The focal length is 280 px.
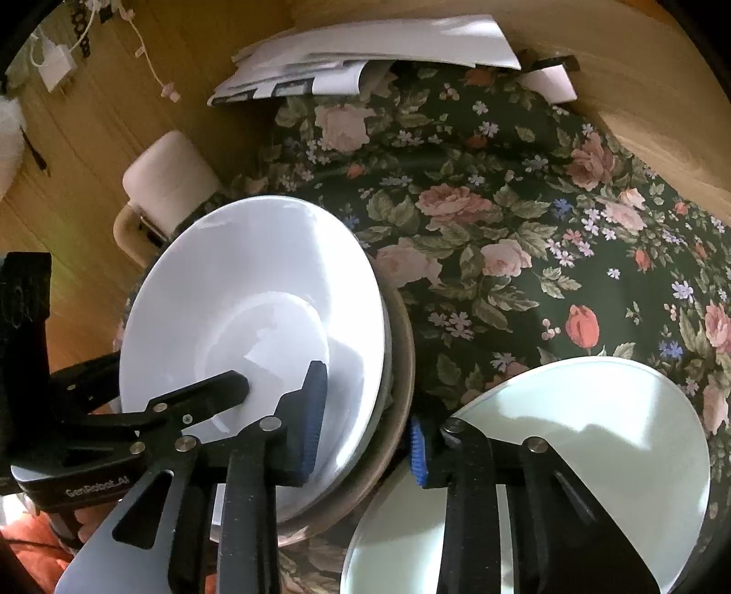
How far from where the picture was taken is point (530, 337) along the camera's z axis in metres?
0.138

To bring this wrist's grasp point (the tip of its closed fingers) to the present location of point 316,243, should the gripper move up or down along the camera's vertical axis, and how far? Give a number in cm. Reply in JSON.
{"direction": "up", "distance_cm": 6.3}

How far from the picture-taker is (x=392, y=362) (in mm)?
95

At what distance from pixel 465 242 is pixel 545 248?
0.060 metres

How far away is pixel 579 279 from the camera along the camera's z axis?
0.143m

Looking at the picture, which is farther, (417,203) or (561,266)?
(417,203)

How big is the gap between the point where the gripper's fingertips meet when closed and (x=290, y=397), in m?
0.046

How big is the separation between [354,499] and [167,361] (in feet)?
0.429

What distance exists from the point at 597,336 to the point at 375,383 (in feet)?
0.470

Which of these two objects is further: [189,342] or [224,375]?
[189,342]

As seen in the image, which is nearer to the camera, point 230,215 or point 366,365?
point 366,365

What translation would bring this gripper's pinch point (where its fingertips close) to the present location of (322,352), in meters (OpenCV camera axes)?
(-0.018, -0.012, 0.005)

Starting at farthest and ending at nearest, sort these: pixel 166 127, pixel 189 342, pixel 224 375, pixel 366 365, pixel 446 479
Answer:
1. pixel 166 127
2. pixel 189 342
3. pixel 224 375
4. pixel 366 365
5. pixel 446 479

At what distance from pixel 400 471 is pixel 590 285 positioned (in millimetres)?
161

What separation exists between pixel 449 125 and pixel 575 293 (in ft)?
0.520

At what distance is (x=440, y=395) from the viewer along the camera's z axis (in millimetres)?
133

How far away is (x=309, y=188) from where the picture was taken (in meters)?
0.277

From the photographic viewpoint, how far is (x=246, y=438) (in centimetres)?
6.8

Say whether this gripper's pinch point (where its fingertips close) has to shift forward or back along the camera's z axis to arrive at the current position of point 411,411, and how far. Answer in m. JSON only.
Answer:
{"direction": "back", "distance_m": 0.043}

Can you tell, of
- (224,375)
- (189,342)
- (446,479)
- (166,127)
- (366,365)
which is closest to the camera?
(446,479)

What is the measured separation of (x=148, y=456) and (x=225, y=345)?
0.298ft

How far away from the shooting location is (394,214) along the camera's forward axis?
0.220 m

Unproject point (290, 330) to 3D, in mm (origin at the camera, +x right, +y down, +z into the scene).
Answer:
(-36, 15, 146)

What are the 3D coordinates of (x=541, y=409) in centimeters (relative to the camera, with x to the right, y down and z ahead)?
(7.5, 4.4, 9.1)

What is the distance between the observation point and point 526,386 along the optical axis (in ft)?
0.311

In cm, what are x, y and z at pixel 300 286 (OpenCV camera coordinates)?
(-3.0, -0.9, 14.6)

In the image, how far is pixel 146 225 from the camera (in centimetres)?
22.6
